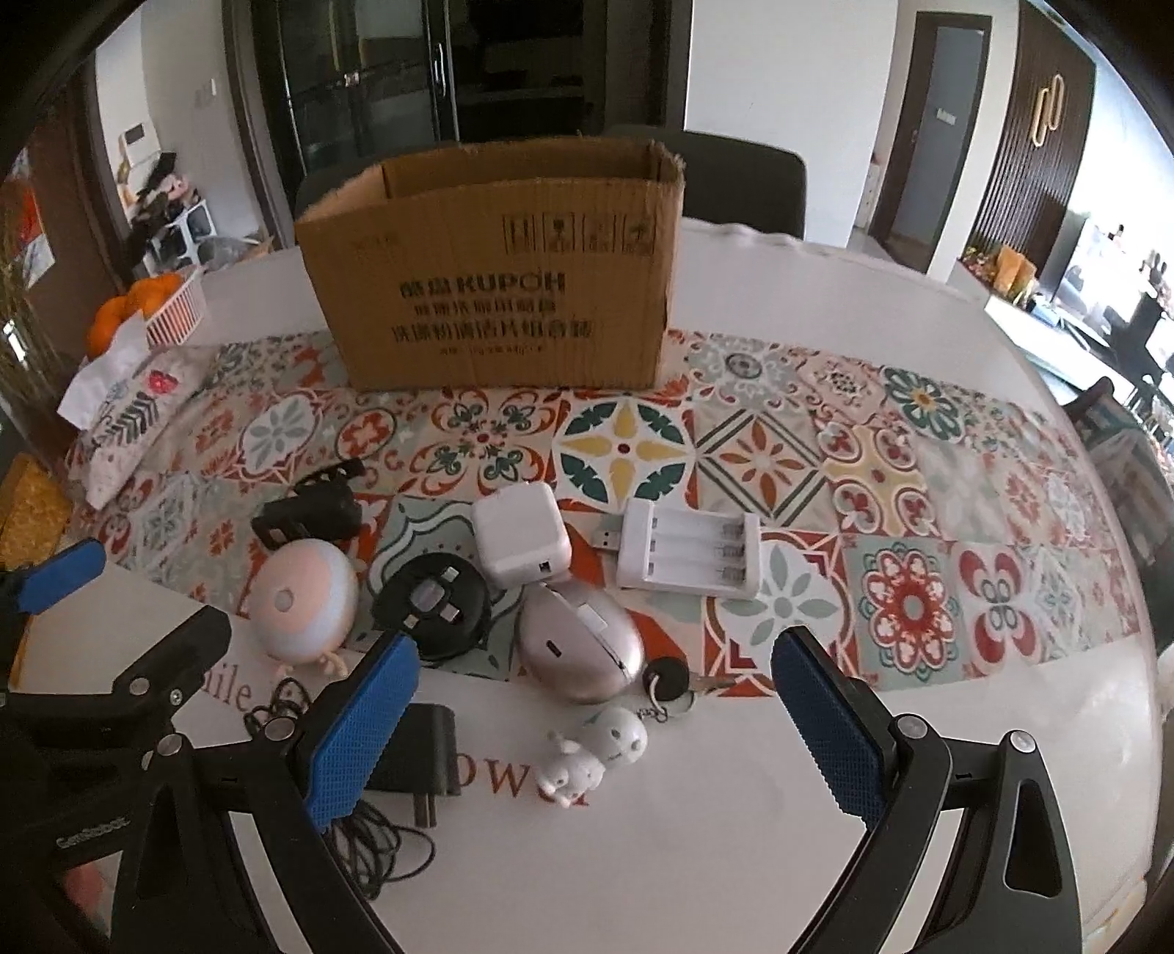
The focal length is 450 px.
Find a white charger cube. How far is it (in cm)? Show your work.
Pixel: (522, 540)
Endpoints: (476, 544), (565, 526)
Size in pixels = sqrt((565 - 476)^2 + (544 - 526)^2) = 91 px
Physical size ≈ 4.4 cm
Distance = focal length * physical size / size in pixels = 450 * 4.4 / 91 = 21.8 cm
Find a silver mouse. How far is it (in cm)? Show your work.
Pixel: (577, 643)
Endpoints: (518, 652), (638, 630)
Size in pixels = sqrt((638 - 518)^2 + (652 - 630)^2) = 122 px
Physical size ≈ 5.2 cm
Distance = focal length * physical size / size in pixels = 450 * 5.2 / 122 = 19.2 cm
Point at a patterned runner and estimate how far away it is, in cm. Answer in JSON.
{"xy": [771, 456], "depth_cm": 28.0}
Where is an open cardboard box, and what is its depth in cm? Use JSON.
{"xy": [500, 287], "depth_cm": 23.7}
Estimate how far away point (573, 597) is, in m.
0.196
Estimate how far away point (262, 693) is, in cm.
18.5
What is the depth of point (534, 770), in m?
0.177
